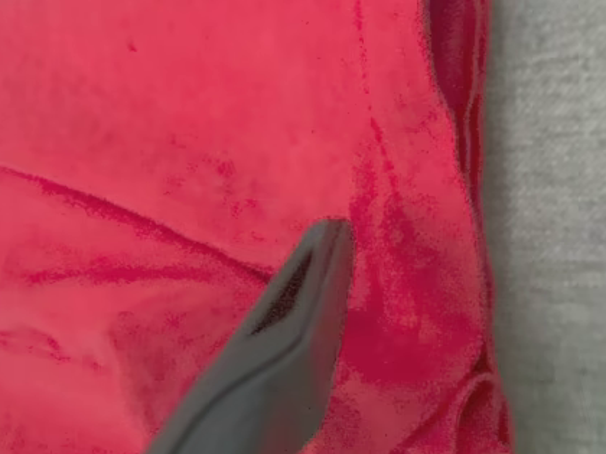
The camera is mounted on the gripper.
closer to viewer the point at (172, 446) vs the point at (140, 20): point at (172, 446)
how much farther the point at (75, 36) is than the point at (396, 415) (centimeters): 4
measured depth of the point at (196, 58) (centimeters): 14
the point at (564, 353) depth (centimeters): 11
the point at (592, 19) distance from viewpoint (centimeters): 10
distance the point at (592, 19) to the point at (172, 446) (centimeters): 8
